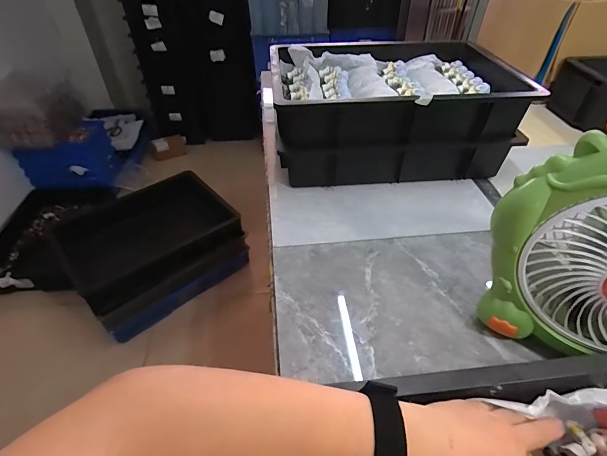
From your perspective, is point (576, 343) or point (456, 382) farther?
point (576, 343)

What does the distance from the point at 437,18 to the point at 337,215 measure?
1.678 meters

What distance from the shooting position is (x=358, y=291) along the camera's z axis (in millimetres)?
491

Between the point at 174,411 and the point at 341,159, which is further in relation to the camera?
the point at 341,159

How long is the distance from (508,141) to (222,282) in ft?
4.567

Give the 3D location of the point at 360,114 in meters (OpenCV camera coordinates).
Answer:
(0.090, -0.179, 0.556)

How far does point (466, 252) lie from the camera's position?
548 mm

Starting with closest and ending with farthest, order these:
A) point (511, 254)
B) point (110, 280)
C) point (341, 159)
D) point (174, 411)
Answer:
point (174, 411), point (511, 254), point (341, 159), point (110, 280)

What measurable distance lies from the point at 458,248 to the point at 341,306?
224 mm

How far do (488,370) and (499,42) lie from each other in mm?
1032

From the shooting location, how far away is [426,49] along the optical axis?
76.7cm

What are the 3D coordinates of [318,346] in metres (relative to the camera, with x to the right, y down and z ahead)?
(0.019, 0.145, 0.428)

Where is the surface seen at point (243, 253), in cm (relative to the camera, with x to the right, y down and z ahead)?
(-29.8, 12.6, 173.0)

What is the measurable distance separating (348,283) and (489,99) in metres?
0.369

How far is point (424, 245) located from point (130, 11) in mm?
2084

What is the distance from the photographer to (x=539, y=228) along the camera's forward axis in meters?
0.352

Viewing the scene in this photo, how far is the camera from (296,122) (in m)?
0.560

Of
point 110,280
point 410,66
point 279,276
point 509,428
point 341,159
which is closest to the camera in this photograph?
point 509,428

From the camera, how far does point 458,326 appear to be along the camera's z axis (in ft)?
1.475

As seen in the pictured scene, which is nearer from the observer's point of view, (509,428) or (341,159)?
(509,428)

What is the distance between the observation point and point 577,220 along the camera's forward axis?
1.081 feet

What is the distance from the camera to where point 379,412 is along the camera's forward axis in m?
0.227

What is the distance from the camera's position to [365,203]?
24.70 inches
